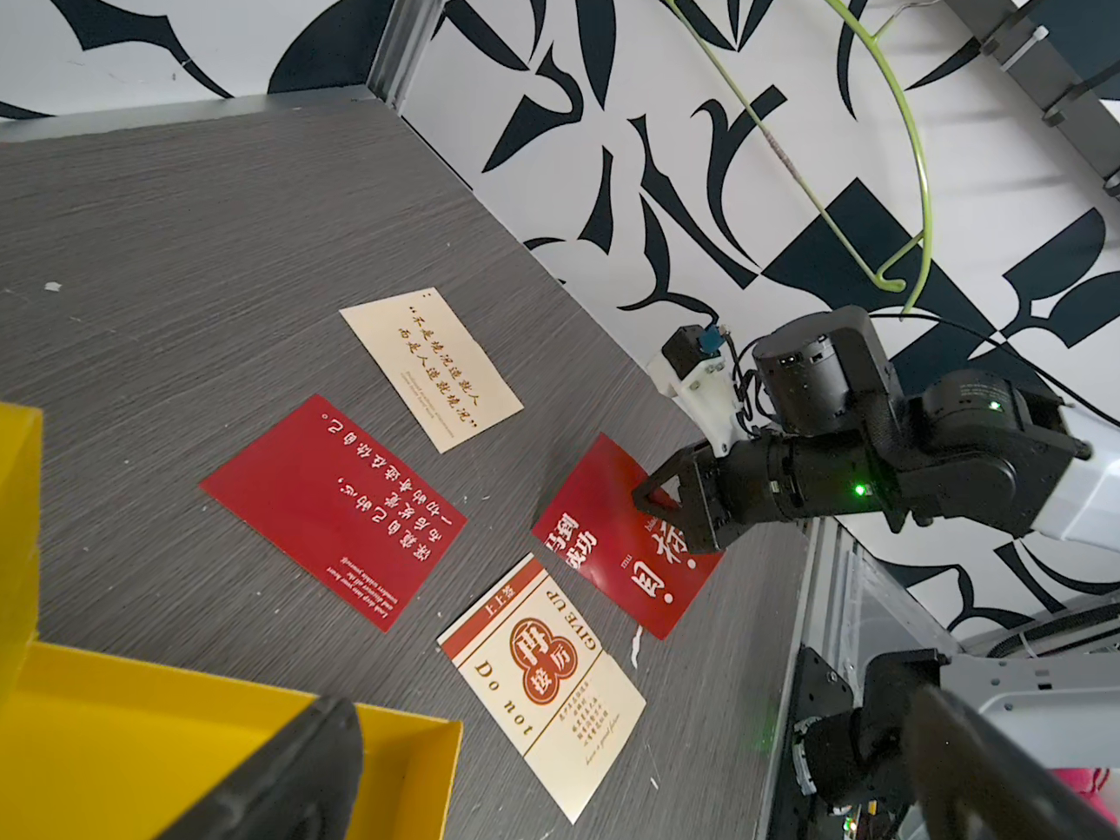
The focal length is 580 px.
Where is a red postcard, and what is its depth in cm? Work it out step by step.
Location: (328, 495)
Edges: (258, 439), (428, 573)
Span in the image = sqrt((428 - 258)^2 + (573 - 439)^2) = 216 px
Physical span ≈ 14.1 cm
Depth = focal length * physical span / span in the image = 580 * 14.1 / 216 = 37.9 cm
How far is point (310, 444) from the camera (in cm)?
41.0
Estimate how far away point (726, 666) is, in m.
0.54
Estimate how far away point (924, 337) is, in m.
0.64
